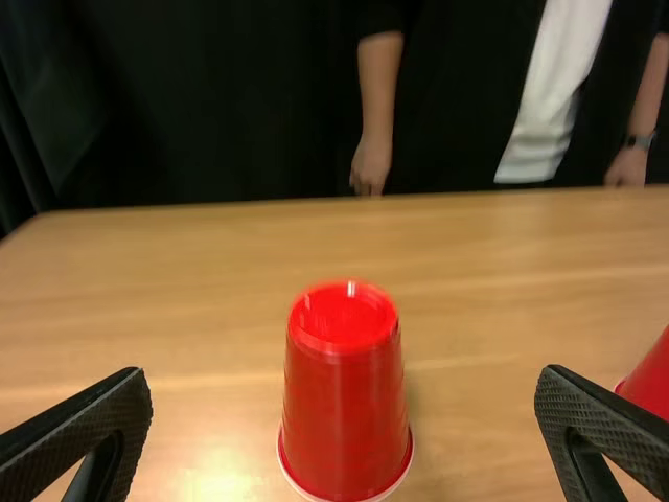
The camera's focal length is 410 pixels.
how far past the surface at <492, 368> is the surface at <650, 122>, depth-wise
Tell me briefly.
Answer:
Roughly 35.3 cm.
Is the surface at <628, 134> out past 100 cm from the camera? Reply YES or NO.
Answer:
NO
Depth difference? the surface at <557, 159> vs. the surface at <390, 49>. Tell me briefly.
Answer:
10.0 cm farther.
From where this photo was taken, how far away is the surface at <631, 185>? Tell me briefly.
Answer:
The depth is 73.0 cm.
How far is the surface at <645, 446> from where the picture was taken? Tell me briefly.
Answer:
5.8 cm from the camera.
